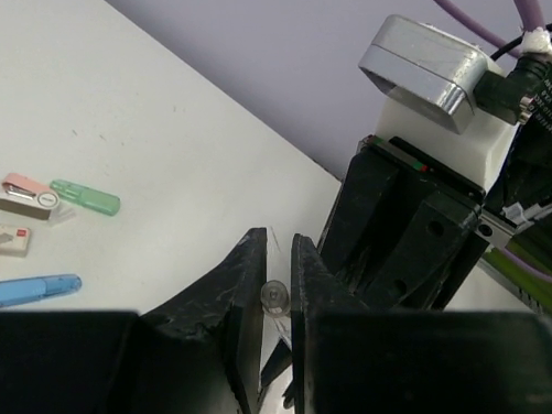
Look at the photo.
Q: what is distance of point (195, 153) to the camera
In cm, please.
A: 71.3 cm
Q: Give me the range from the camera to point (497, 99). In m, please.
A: 0.145 m
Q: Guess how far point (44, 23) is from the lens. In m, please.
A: 0.694 m
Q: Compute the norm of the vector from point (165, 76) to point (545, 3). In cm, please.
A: 61.1 cm
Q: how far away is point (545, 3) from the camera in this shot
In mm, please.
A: 577 mm
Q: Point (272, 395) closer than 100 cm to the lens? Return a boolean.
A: True
